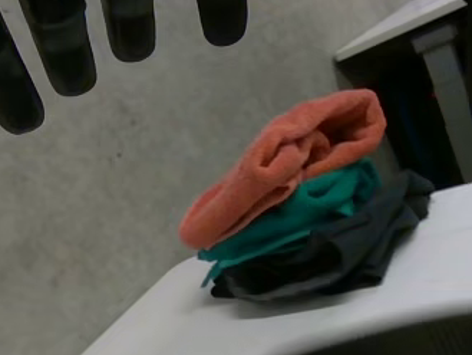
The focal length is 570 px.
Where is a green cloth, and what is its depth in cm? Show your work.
Location: (332, 196)
Edges: (277, 206), (300, 244)
Size in pixels = √((300 − 277)² + (244 − 206)²) = 44 px
True size ≈ 4.8 cm
Distance from the camera = focal length × true size ÷ size in pixels = 570 × 4.8 ÷ 44 = 62.2 cm
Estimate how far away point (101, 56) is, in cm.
93.4
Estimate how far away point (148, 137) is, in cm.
99.4
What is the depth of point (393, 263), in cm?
59.5
